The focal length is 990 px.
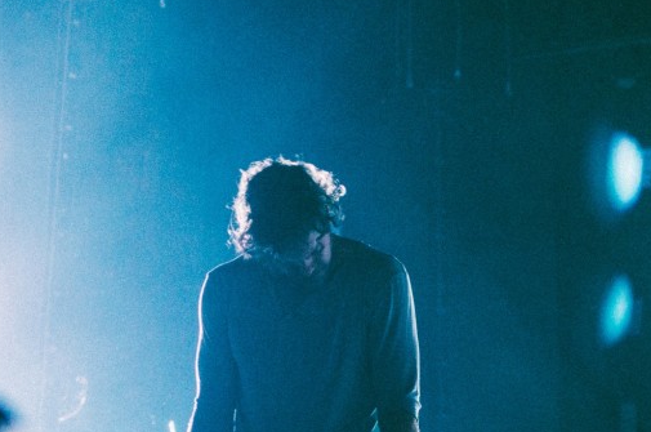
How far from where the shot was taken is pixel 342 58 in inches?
282

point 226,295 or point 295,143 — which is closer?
point 226,295

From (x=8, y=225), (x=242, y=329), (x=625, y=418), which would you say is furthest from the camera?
(x=625, y=418)

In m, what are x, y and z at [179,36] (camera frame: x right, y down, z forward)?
(-1.01, -1.24, 6.84)

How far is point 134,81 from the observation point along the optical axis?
6749 mm

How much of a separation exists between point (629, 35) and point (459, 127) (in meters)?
1.35

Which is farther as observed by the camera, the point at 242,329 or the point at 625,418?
the point at 625,418

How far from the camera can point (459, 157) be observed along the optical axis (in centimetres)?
738

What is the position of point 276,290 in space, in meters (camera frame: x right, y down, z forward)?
(-0.12, 0.18, 2.37)

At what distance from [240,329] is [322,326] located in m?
0.20

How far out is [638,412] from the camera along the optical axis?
735 cm

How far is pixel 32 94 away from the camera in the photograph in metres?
6.29

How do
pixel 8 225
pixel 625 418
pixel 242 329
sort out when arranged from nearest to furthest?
pixel 242 329 < pixel 8 225 < pixel 625 418

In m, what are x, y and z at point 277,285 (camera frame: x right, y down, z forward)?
(-0.12, 0.17, 2.38)

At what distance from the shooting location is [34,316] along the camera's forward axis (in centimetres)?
628

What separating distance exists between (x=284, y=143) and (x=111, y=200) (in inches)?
51.2

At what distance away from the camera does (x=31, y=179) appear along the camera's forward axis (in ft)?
20.8

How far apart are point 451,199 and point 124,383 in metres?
2.69

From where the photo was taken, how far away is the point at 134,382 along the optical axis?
6718 mm

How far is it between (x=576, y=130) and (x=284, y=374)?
5.71 m

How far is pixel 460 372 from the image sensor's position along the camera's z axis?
7.16 m

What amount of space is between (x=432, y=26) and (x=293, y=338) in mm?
5123
